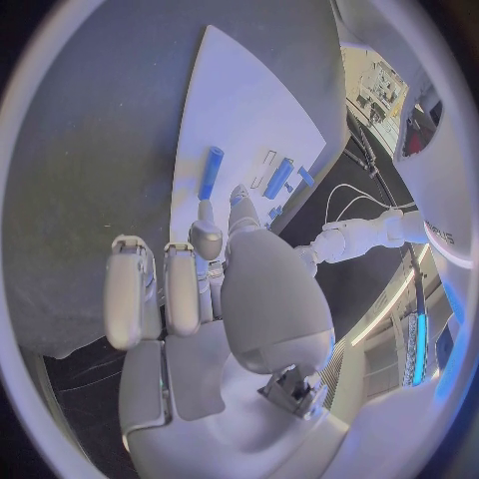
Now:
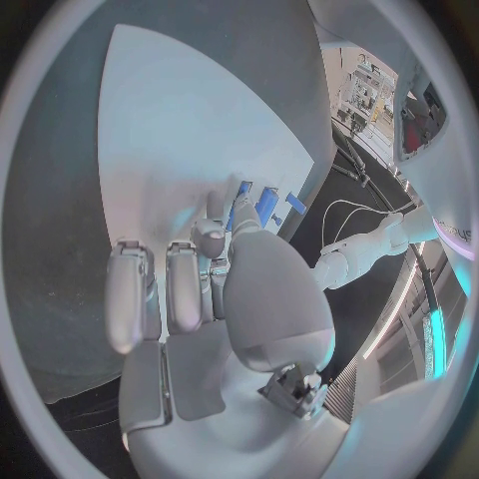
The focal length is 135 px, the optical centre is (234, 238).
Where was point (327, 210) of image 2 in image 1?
[334, 190]
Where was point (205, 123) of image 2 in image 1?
[252, 104]
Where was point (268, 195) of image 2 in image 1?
[286, 164]
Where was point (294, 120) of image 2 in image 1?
[313, 107]
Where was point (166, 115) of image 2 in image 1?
[231, 95]
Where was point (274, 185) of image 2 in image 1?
[291, 157]
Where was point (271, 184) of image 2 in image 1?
[289, 155]
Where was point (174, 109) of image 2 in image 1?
[236, 92]
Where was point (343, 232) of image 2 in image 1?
[346, 213]
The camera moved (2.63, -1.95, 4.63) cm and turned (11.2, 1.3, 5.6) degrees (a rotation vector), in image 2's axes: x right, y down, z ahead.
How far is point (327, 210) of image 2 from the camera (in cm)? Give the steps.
In image 1: (334, 190)
Lens distortion: too large to triangulate
Estimated depth ~ 59.8 cm
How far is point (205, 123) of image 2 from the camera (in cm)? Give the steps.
In image 1: (252, 104)
Lens distortion: too large to triangulate
Estimated depth ~ 8.0 cm
